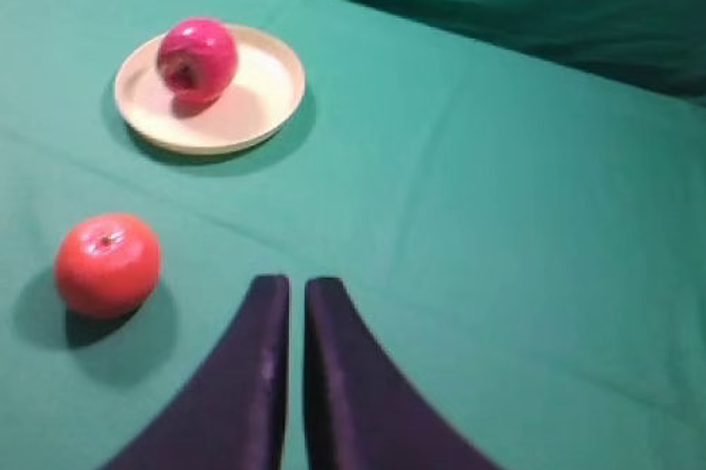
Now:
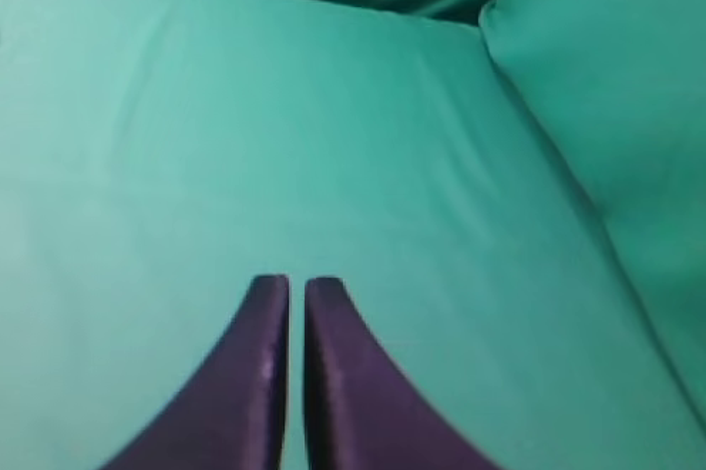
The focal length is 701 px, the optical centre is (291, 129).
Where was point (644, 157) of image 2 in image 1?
out of view
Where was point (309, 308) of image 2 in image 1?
on the gripper
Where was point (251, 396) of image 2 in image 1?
on the gripper
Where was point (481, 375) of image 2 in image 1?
out of view
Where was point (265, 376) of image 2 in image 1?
on the gripper
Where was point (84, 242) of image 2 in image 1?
hidden
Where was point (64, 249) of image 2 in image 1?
hidden
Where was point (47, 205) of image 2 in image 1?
hidden
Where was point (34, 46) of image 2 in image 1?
[344, 120]
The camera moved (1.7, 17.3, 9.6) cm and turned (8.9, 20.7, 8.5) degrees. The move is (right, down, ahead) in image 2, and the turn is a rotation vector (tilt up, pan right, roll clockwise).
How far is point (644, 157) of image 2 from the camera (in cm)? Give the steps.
Match in image 1: out of view, so can't triangulate
Depth: about 41.3 cm
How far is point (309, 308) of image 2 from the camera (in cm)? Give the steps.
Match in image 1: it moves with the camera, so can't triangulate
Depth: about 10.3 cm
